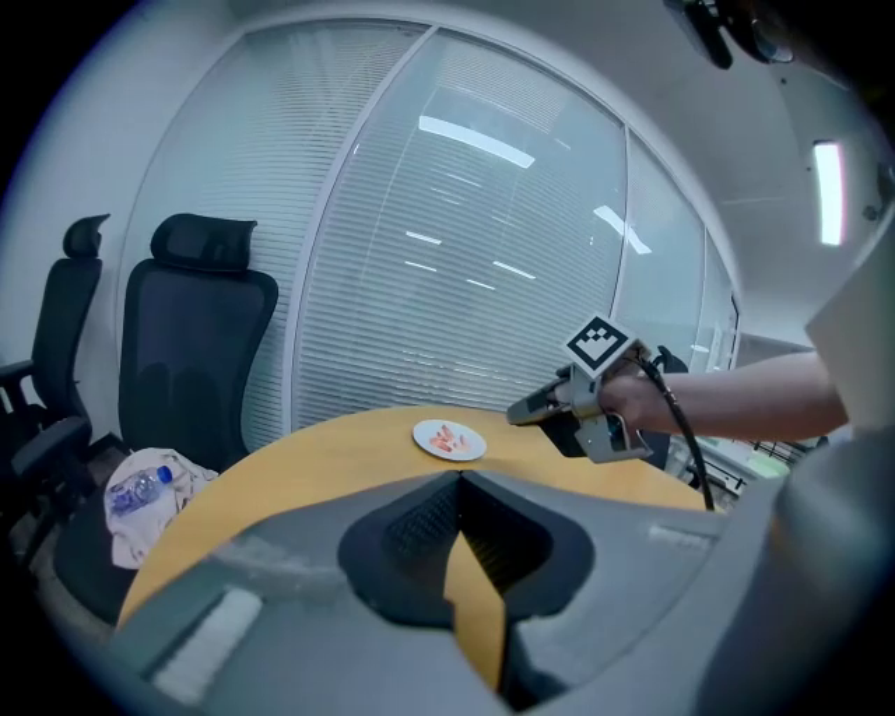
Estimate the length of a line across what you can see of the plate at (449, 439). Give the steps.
Real size ≈ 15.6 cm
Edges: (413, 428), (484, 452)
Size in the image = √((484 − 413)² + (452 − 428)²) = 75 px
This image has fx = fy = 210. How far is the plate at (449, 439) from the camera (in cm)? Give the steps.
Depth = focal length × real size ÷ size in the image = 210 × 15.6 ÷ 75 = 43.7 cm
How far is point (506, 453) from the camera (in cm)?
43.0
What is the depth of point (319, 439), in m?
0.321
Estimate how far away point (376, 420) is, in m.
0.446
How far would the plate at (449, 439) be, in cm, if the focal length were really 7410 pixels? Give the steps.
Depth = focal length × real size ÷ size in the image = 7410 × 15.6 ÷ 75 = 1541.3 cm
